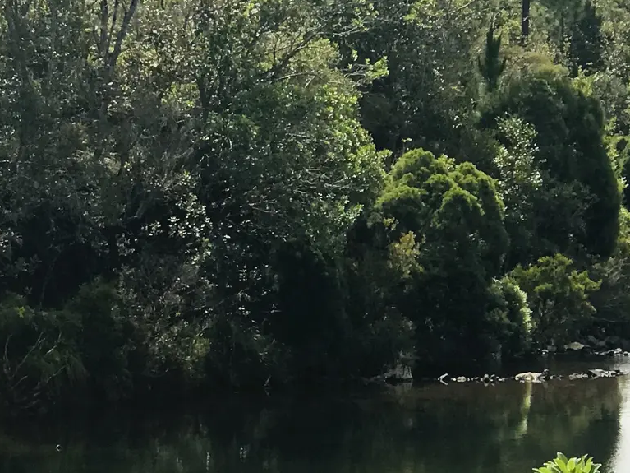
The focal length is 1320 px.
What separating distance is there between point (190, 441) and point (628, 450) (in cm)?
994

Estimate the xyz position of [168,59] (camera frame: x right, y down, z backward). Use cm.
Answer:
(-402, -484, -3629)

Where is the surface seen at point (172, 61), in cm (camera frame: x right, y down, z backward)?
(-392, -479, -3626)

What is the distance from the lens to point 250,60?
35.7 metres

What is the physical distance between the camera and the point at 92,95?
114 feet

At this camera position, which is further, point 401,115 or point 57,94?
point 401,115

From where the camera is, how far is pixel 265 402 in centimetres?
3534

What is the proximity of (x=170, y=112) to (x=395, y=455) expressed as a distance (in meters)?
11.6

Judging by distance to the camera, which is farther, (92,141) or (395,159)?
(395,159)

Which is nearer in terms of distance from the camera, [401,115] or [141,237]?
[141,237]

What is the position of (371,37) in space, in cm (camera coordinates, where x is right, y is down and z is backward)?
(193, -685, -4615)

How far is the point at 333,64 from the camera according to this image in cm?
4163

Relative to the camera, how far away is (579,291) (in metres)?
42.3

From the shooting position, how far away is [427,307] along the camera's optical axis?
39128 mm

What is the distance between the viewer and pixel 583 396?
3560cm

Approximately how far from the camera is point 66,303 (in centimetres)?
3394

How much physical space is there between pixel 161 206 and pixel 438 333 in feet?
30.0

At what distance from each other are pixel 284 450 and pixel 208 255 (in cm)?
699

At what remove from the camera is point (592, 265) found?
148 ft

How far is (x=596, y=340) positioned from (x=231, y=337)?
13477mm

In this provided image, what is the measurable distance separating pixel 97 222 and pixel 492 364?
43.5 ft
